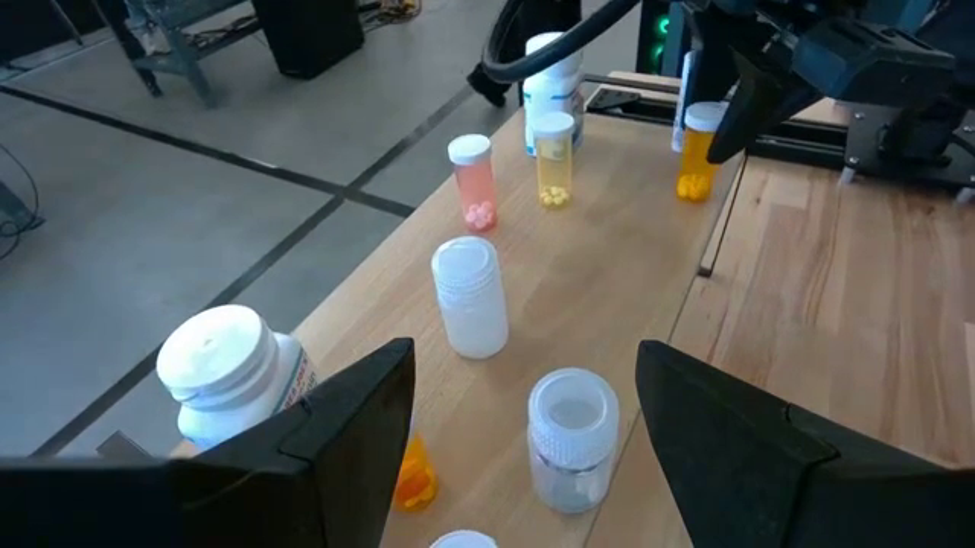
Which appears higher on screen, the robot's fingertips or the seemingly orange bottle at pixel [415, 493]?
the robot's fingertips

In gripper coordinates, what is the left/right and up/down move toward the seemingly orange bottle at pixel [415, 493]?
left 4.3 cm, down 10.5 cm

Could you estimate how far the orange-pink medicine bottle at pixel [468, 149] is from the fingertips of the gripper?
22.1 cm

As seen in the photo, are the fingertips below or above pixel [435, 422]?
above

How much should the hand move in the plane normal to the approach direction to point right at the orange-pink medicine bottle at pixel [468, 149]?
left 2.5 cm, up 2.6 cm

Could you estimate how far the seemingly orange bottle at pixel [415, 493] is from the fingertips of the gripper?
13.4 cm

